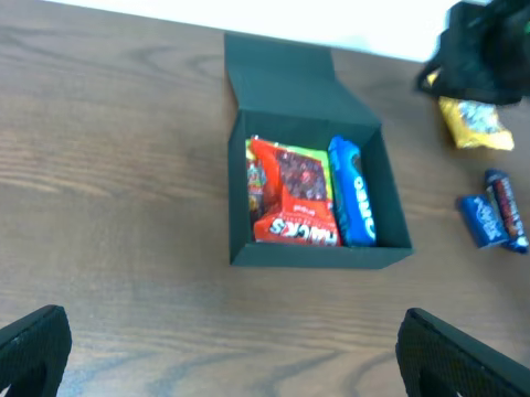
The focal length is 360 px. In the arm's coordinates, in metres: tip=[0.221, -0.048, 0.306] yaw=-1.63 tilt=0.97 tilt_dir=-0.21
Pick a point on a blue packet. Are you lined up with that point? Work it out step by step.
Blue packet: at (354, 215)
Spot straight below the gripper: (165, 373)
Gap right in the picture ≈ 0.219 m
Gap up in the picture ≈ 0.183 m
Picture right, in the arm's axes = (cos(yaw), sin(yaw)) = (cos(-1.63), sin(-1.63)) = (-0.059, -0.998)
Picture up, in the arm's axes = (-sin(yaw), cos(yaw)) = (0.998, -0.059)
Move = gap right × picture right + gap up × picture up = 0.219 × (-0.059, -0.998) + 0.183 × (0.998, -0.059) = (0.170, -0.229) m
New position = tip + move = (0.221, -0.048) + (0.170, -0.229) = (0.391, -0.277) m
Distance to move = √(0.170² + (-0.229)²) = 0.285 m
Lined up (within 0.02 m)? 0.285 ≥ 0.02, so no
